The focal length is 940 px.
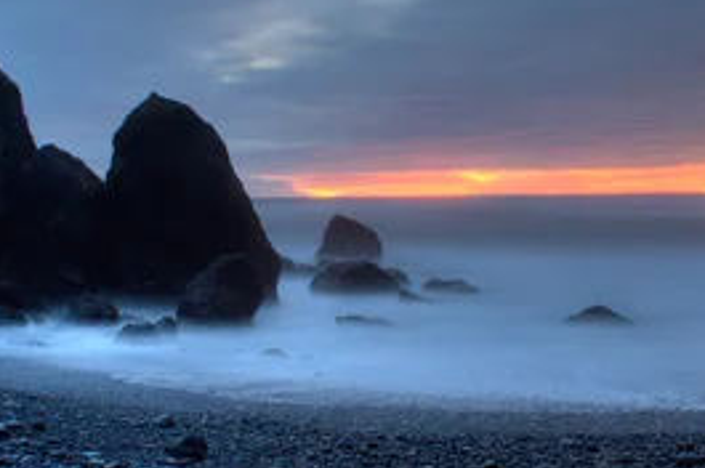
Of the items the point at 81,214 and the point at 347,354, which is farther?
the point at 81,214

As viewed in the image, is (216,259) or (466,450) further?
(216,259)

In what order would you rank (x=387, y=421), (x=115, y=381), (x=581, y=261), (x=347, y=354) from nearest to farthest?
1. (x=387, y=421)
2. (x=115, y=381)
3. (x=347, y=354)
4. (x=581, y=261)

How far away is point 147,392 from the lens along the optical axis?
1616cm

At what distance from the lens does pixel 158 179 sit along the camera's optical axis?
33102 mm

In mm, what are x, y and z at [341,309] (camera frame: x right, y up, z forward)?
(-459, -3050, 37694)

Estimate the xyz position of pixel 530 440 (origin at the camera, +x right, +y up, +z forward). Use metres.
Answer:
(2.18, -2.54, 11.71)

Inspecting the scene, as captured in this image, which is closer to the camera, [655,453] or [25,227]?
[655,453]

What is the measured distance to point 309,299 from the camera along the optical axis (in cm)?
4022

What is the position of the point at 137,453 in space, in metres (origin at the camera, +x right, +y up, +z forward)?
(-2.25, -2.29, 9.71)

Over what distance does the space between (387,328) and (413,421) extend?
17.6 meters

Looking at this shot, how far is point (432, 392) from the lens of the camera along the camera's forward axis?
18.1 metres

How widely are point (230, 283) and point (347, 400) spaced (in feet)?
41.9

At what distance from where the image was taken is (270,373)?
798 inches

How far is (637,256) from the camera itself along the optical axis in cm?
6335

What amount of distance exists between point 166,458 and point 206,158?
24440 mm

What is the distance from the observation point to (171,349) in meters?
24.1

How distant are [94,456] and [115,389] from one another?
7.00 m

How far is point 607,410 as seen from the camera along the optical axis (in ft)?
51.8

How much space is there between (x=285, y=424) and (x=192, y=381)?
645cm

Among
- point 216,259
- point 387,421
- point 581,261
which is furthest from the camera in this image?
point 581,261

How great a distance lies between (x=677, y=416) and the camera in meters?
15.1

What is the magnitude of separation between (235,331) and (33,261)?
9.08m
